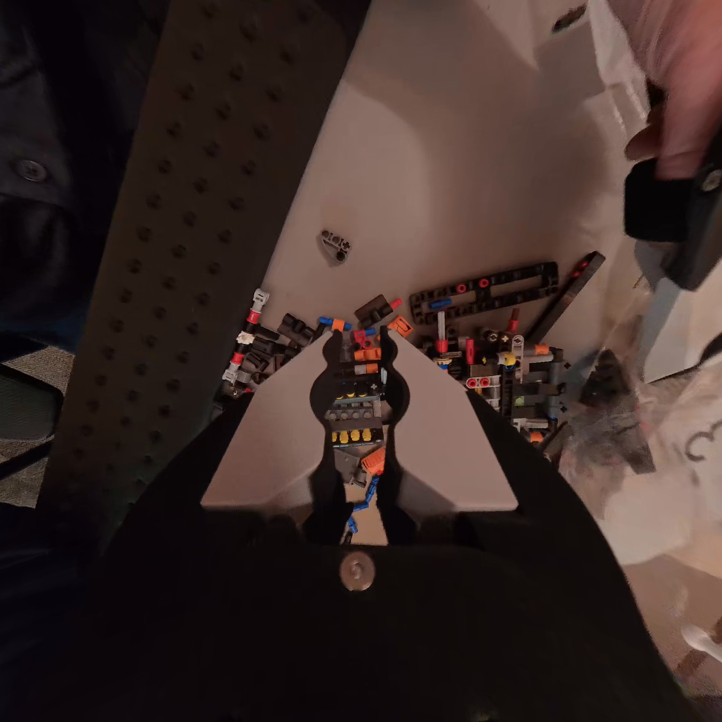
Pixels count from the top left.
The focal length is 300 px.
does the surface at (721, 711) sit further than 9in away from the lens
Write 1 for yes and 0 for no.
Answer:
1
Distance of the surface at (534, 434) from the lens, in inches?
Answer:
approximately 8.5in
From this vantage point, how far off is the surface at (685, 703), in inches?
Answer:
approximately 1.6in
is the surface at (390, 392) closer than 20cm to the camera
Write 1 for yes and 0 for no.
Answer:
1
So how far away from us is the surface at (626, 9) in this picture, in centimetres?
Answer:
approximately 10.9cm
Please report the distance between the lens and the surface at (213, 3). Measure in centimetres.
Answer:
approximately 16.8cm
